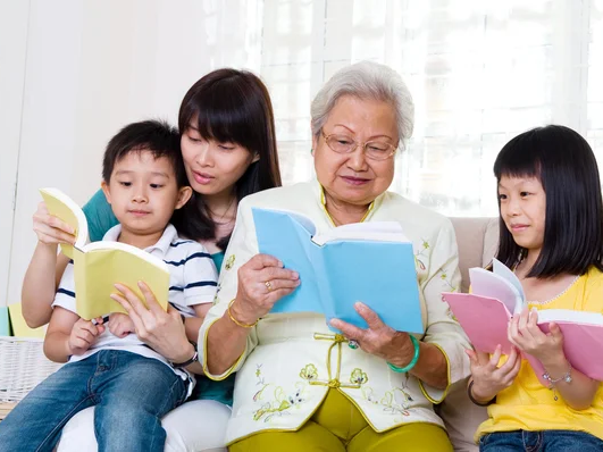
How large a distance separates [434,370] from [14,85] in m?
3.23

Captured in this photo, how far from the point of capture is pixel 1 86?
423 centimetres

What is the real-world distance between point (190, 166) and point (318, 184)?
1.24ft

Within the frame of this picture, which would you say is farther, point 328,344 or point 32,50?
point 32,50

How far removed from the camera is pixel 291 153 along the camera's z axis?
431 cm

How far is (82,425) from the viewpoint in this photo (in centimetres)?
172

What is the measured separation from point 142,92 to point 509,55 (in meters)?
2.03

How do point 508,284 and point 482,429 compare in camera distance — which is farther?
point 482,429

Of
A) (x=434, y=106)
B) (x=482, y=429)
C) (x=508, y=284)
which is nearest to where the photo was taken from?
(x=508, y=284)

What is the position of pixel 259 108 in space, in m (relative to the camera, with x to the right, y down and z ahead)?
(-0.12, -0.33, 2.20)

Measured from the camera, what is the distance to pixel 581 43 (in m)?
3.77

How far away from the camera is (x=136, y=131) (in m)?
2.12

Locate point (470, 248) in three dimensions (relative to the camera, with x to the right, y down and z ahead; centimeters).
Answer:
(50, 6, 229)

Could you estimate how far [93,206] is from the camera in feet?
7.43

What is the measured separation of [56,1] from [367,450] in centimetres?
333

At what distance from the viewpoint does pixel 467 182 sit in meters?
3.94

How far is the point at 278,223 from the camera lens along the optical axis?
1.57 meters

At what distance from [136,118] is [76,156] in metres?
0.46

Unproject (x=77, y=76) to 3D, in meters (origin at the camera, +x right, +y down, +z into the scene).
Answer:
(-1.17, -0.78, 4.15)

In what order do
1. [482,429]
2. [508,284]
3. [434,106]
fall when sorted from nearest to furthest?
[508,284] → [482,429] → [434,106]

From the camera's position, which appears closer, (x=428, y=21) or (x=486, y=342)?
(x=486, y=342)

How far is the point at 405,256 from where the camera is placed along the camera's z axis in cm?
147

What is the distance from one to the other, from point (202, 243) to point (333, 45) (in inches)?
92.2
